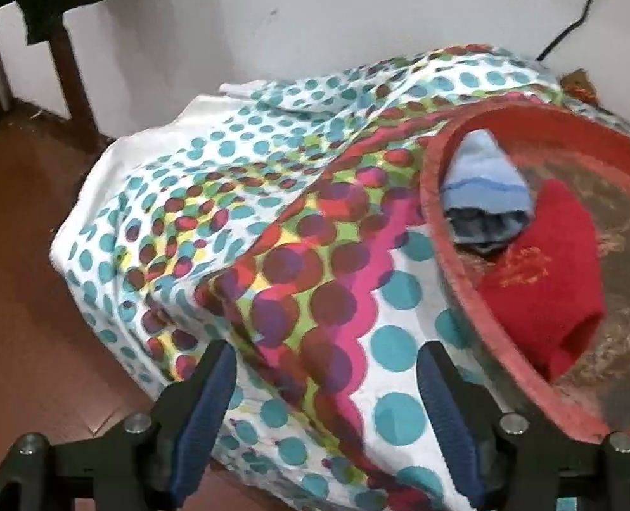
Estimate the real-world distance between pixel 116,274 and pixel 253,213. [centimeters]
16.8 centimeters
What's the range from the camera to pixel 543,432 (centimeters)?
6.7 centimeters
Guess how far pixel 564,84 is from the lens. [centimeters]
39.5 centimeters
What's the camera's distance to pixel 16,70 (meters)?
1.420 meters
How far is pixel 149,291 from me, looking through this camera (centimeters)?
32.5 centimeters
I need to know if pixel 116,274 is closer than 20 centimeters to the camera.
No
